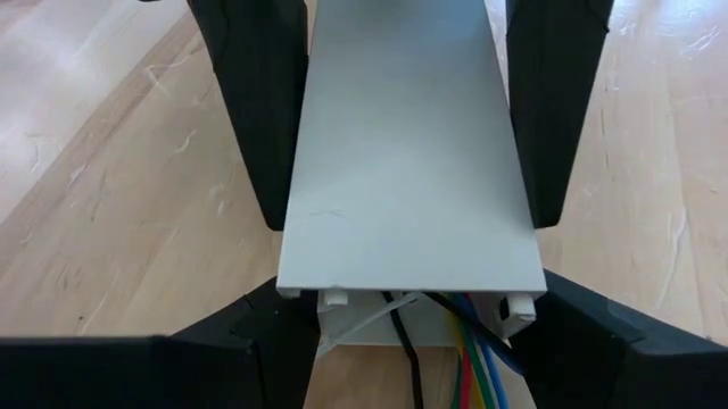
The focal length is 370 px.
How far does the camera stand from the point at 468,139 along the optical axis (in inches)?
3.11

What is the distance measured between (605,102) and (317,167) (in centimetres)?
15.8

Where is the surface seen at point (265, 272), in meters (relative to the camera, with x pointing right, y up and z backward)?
(-0.033, -0.021, -0.120)

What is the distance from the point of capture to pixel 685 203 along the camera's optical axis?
0.145m

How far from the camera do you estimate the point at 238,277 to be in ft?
0.389

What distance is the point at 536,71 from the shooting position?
0.064 meters

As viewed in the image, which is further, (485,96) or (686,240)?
(686,240)

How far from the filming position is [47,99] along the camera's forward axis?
0.147m

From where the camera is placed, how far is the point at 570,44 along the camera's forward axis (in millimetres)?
61

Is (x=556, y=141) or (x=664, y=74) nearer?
(x=556, y=141)

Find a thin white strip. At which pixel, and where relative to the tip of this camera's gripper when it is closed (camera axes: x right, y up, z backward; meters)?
(362,324), offset (-0.011, -0.014, 0.005)

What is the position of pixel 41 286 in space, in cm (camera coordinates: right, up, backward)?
(-10.1, -2.4, -11.3)

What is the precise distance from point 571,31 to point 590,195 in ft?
0.334

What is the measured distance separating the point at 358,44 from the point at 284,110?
3.1 cm

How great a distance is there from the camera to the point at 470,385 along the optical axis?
100 mm

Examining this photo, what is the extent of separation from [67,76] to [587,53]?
0.189 metres

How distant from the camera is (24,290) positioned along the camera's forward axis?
0.112m

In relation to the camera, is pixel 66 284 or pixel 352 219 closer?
pixel 352 219
